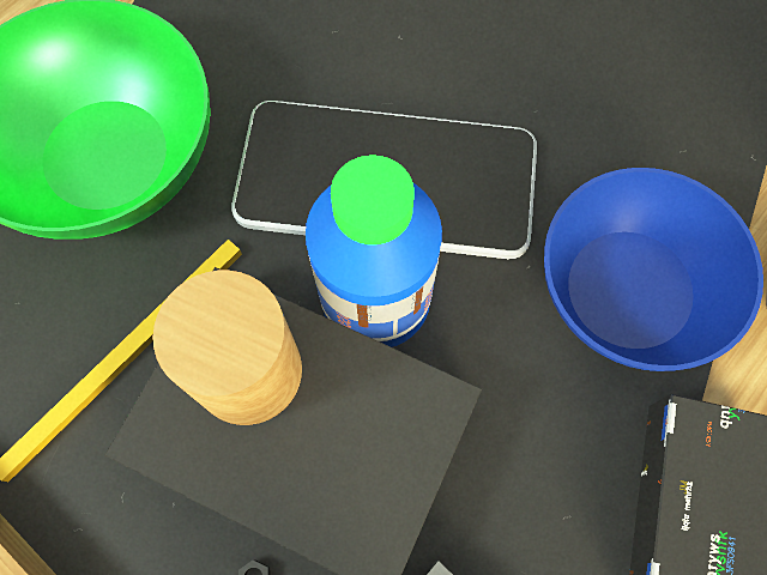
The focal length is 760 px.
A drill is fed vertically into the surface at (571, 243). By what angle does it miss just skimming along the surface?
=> 33 deg
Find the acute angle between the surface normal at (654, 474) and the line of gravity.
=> 90 deg
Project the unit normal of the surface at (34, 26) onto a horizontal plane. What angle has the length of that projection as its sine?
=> 80 deg
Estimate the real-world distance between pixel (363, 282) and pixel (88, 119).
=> 21.5 cm
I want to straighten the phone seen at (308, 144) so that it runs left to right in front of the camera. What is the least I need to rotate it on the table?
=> 7 deg
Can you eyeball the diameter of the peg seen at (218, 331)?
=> 4.8 cm
